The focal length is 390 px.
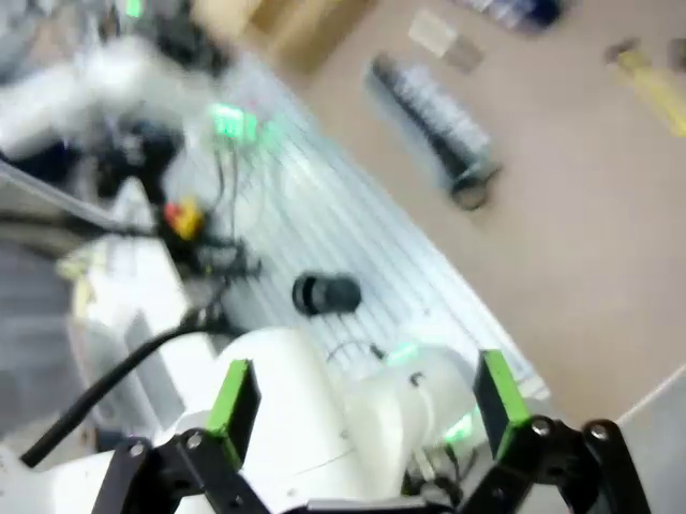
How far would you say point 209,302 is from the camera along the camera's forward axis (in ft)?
2.796

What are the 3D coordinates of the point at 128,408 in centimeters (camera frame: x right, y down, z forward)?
(-55.7, 37.3, 86.3)

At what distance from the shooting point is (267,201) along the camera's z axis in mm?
862

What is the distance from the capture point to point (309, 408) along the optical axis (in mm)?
312

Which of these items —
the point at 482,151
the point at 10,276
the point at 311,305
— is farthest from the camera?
the point at 10,276

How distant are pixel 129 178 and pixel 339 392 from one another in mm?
2252

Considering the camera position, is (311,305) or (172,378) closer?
(311,305)

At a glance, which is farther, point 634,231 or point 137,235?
point 137,235

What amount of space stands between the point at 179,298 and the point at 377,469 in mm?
684

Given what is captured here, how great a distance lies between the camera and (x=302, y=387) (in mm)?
321

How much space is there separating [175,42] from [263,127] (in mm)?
2082

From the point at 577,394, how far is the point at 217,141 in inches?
35.40

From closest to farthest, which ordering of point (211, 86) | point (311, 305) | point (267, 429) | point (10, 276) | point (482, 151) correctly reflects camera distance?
point (267, 429) < point (482, 151) < point (311, 305) < point (211, 86) < point (10, 276)

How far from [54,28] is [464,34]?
3.076 meters

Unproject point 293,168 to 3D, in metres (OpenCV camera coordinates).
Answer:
(-0.107, -0.208, 0.826)

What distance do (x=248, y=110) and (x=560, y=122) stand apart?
2.422 ft

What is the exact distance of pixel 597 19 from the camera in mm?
361

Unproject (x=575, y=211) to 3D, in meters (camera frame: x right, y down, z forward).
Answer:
(0.265, -0.061, 0.390)

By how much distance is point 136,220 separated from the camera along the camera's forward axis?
0.981 metres

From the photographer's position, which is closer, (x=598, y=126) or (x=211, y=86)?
(x=598, y=126)

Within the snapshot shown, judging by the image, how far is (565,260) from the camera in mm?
395

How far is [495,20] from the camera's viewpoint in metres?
0.444

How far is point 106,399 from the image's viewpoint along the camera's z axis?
2.673ft
